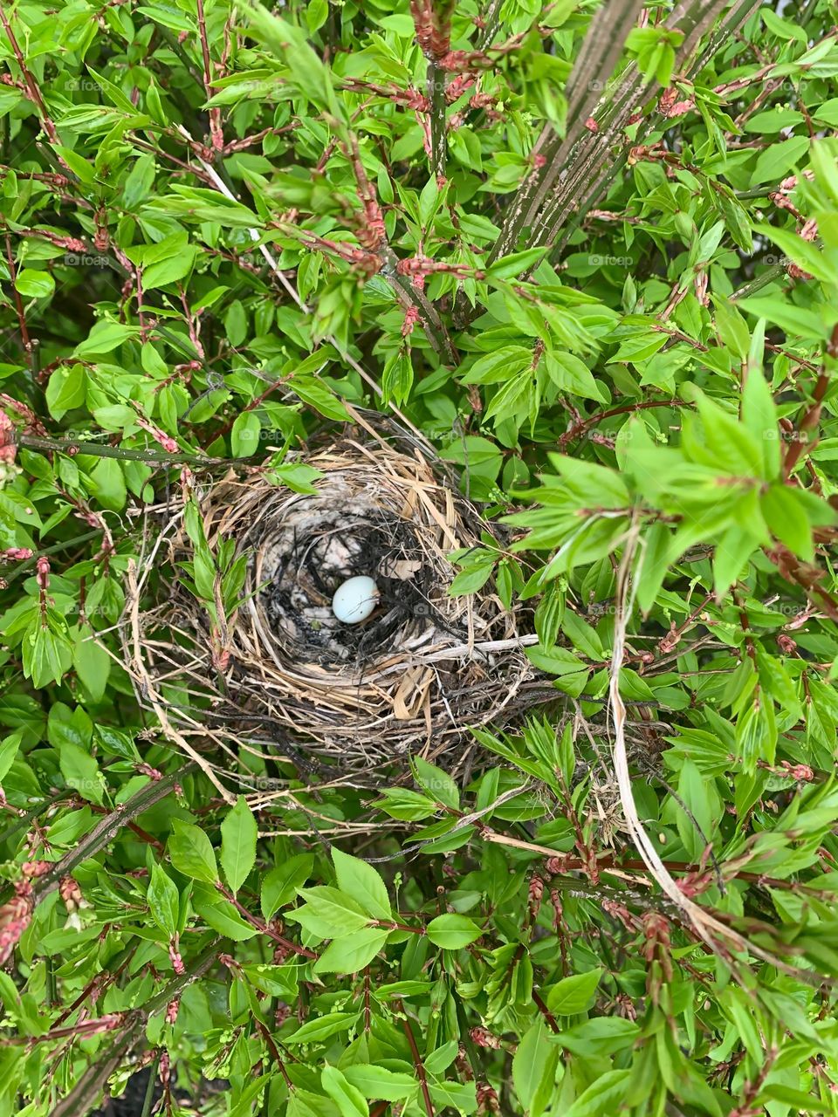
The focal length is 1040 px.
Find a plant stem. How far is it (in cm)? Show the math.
Pixel: (120, 453)
Endpoints: (17, 442), (260, 459)
Size in the image = √((260 − 17)² + (459 − 442)²) = 244 px
Actual size ≈ 9.6 cm
Distance = focal length × actual size / size in the image = 1040 × 9.6 / 244 = 40.9 cm
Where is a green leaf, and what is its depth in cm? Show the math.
Pixel: (238, 844)
Endpoints: (235, 892), (242, 796)
Size in the image = √((242 − 235)² + (892 − 796)²) = 96 px
Actual size ≈ 3.4 cm
Distance = focal length × actual size / size in the image = 1040 × 3.4 / 96 = 36.8 cm
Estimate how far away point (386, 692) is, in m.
0.481
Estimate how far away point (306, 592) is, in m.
0.560
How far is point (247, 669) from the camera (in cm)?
48.7
